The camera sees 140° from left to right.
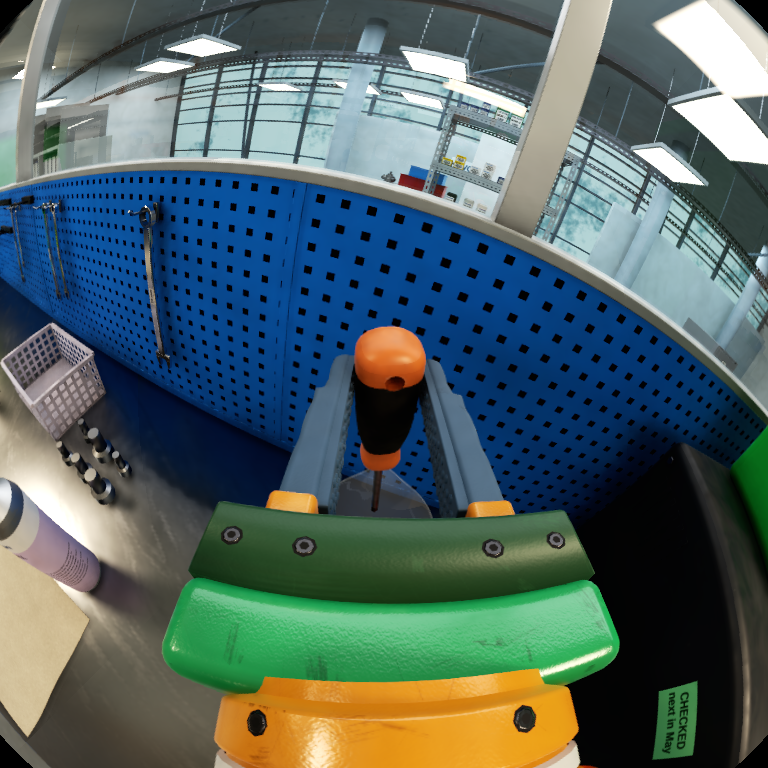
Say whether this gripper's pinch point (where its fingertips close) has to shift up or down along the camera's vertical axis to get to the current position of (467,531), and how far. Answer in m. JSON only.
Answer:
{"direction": "down", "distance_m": 0.037}

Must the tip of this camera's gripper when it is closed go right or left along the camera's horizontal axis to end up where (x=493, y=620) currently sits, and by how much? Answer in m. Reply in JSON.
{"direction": "right", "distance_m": 0.017}

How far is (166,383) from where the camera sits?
497 mm

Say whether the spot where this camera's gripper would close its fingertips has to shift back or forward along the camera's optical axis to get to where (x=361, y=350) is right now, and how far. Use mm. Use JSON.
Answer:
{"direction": "back", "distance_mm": 32}

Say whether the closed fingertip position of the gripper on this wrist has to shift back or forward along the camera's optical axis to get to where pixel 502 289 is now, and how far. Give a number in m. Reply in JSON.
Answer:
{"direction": "forward", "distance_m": 0.097}

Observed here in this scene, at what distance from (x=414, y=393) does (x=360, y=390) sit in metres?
0.025

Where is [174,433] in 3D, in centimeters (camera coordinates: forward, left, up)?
(44.9, 35.8, -8.5)

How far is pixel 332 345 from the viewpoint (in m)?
0.351

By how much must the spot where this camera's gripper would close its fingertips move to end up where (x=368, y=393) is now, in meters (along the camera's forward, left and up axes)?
(-0.027, 0.009, -0.011)

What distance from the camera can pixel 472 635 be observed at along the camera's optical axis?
0.122 feet

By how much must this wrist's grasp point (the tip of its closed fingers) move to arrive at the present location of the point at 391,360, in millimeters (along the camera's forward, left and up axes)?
(-38, -2, 3)

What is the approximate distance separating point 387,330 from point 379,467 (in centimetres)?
9.4

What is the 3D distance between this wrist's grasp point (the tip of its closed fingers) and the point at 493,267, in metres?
0.163

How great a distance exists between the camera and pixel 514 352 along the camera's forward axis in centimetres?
29.8

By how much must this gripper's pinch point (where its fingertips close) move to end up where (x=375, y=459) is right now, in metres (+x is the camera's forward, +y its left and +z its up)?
(0.021, 0.007, -0.053)

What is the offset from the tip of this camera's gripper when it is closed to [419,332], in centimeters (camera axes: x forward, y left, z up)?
(17.3, -3.7, 5.0)

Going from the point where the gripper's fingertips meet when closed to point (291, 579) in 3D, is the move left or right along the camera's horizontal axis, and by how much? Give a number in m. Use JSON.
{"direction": "left", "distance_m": 0.018}

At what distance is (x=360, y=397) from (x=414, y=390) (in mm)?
26

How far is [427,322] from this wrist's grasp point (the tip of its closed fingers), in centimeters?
15.3

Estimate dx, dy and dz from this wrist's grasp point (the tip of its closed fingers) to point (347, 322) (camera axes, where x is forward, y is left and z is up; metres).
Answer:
(0.160, 0.041, 0.059)
